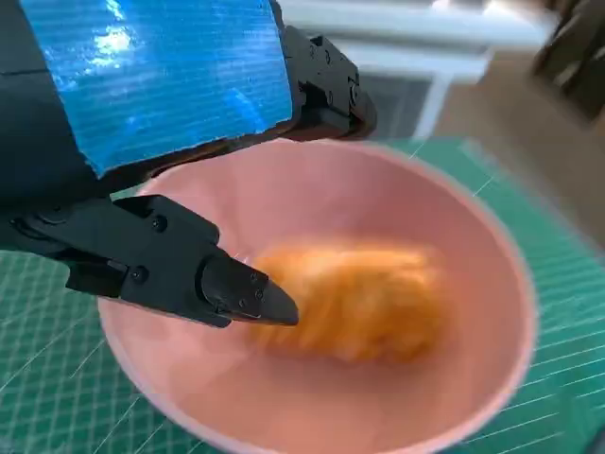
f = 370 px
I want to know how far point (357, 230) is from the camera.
About 9.8 in from the camera.
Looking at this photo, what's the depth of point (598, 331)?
That's 10.6 in.
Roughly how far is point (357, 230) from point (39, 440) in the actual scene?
Around 8.3 in, point to point.
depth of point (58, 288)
About 10.2 in from the camera.
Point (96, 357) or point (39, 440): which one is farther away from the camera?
Probably point (96, 357).
